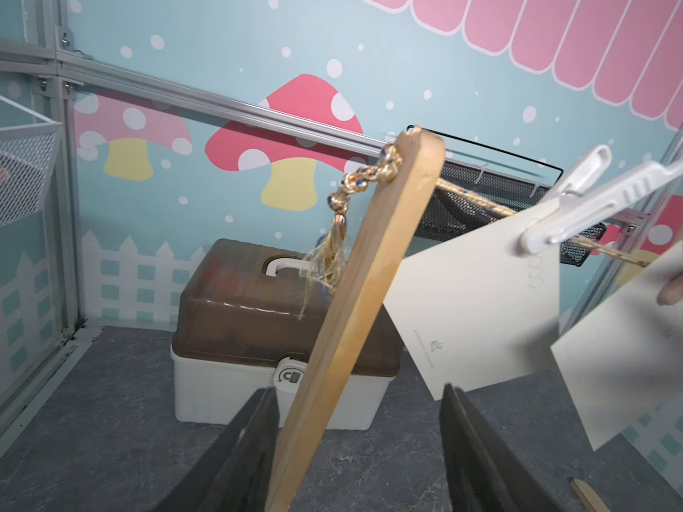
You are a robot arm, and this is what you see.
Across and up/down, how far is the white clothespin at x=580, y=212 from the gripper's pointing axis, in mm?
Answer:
98 mm to the right, 37 mm up
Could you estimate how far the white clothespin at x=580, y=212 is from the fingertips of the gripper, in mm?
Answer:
120 mm
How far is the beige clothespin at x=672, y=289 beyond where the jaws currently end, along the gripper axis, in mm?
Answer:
79 mm
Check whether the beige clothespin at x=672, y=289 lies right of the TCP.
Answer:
yes
